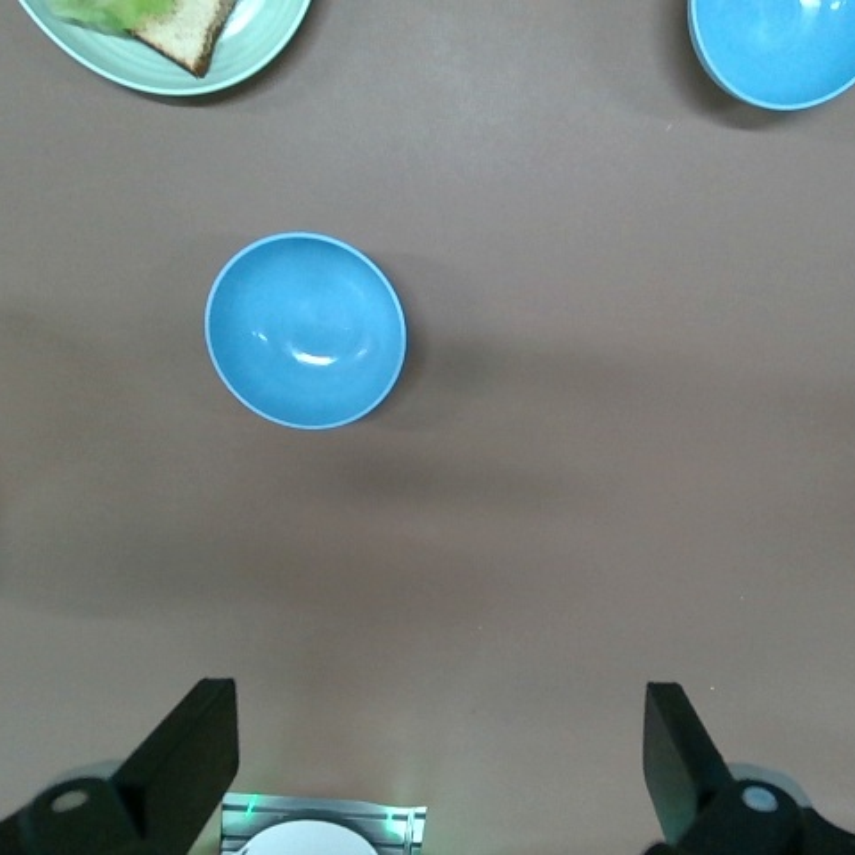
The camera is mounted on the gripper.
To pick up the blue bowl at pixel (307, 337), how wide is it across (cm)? 13.3 cm
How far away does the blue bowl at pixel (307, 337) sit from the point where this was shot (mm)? 501 mm
